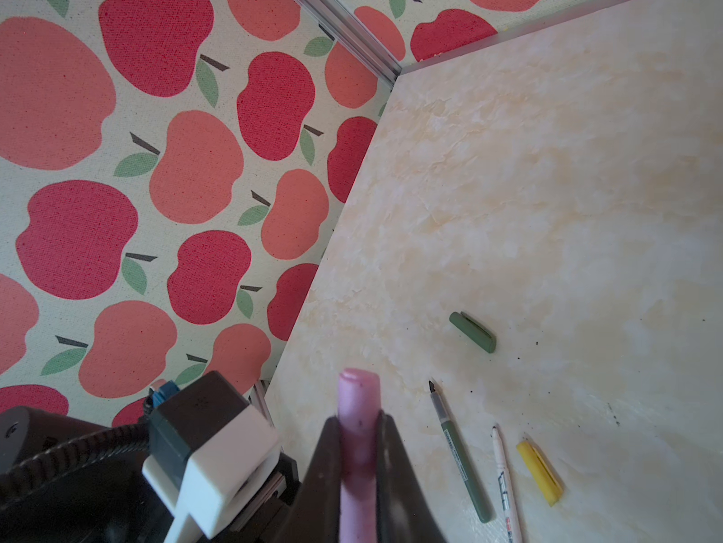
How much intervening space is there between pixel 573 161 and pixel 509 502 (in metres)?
0.303

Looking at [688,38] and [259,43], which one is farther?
[259,43]

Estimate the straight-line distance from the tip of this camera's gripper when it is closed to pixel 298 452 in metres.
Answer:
0.498

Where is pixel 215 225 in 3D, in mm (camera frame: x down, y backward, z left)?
(-84, -577, 282)

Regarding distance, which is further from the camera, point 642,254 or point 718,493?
point 642,254

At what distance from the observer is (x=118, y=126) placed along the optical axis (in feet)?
1.517

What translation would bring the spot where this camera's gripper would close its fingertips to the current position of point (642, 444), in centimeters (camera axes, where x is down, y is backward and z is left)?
(6.7, -12.3, -19.9)

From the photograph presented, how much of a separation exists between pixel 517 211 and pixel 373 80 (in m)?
0.496

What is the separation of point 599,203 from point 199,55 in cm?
60.7

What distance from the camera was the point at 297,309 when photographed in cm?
72.2

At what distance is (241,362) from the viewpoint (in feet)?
2.266

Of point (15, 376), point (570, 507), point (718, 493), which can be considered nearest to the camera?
point (718, 493)

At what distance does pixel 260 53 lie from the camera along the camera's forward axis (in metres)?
0.538

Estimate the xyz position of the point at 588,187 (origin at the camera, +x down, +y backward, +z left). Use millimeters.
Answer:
(-76, -288, -216)

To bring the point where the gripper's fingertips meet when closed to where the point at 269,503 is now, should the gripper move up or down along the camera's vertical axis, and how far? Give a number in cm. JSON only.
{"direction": "down", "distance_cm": 7.4}

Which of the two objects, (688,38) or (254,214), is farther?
(254,214)

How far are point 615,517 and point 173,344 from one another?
2.196ft

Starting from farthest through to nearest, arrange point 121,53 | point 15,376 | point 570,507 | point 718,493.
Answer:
point 15,376
point 121,53
point 570,507
point 718,493

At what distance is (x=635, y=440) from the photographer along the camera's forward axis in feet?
0.731

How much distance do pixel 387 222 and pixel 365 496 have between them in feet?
1.452

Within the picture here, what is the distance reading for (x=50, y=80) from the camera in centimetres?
41.1

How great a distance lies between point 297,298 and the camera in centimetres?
71.3

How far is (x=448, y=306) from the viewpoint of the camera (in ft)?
1.224

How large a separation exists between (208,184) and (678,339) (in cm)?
63.8

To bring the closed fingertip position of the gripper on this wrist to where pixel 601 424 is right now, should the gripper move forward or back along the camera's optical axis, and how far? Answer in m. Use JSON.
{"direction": "forward", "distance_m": 0.142}

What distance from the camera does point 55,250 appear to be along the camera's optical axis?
466mm

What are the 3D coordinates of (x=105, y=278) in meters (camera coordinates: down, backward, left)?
(0.009, -0.510, 0.437)
